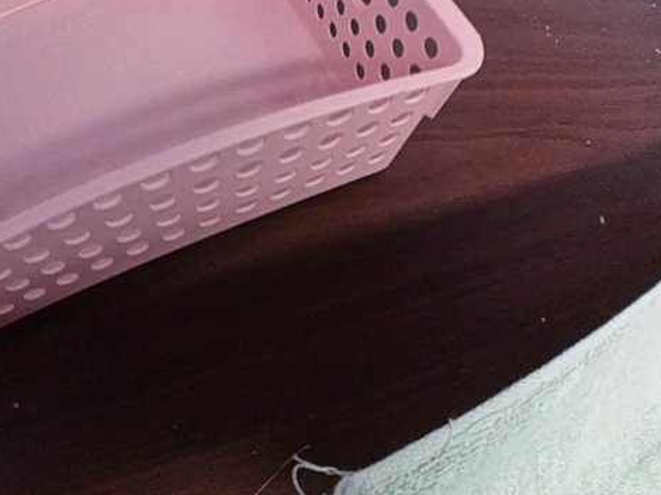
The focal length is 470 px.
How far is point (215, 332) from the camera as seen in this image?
0.185 m

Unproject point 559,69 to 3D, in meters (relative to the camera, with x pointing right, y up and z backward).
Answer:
(0.153, 0.122, -0.280)

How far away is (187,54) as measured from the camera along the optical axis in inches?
8.85

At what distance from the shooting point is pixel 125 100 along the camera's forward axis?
0.688 ft

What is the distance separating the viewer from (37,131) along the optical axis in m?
0.196

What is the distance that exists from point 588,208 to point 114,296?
9.77 inches

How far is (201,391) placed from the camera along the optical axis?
0.576 ft

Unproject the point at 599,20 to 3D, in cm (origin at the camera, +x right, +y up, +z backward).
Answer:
(22.0, 19.1, -31.8)

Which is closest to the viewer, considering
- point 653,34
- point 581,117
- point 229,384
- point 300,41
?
point 229,384

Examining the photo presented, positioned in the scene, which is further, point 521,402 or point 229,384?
point 521,402

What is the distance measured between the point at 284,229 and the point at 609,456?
0.206 meters

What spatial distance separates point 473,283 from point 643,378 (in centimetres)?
13.1

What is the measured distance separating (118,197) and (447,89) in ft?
0.380

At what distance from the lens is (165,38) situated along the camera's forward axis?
0.742 ft

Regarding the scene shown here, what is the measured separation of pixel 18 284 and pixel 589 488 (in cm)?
27.3

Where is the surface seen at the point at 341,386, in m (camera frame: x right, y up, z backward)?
(0.004, -0.056, -0.186)

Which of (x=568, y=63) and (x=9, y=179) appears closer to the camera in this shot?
(x=9, y=179)

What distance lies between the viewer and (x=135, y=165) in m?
0.112

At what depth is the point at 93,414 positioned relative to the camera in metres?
0.164

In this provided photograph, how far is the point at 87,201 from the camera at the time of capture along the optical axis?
108 millimetres

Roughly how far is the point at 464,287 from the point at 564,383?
0.254ft

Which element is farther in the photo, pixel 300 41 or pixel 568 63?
pixel 568 63

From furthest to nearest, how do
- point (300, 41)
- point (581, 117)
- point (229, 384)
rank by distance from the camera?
point (581, 117), point (300, 41), point (229, 384)
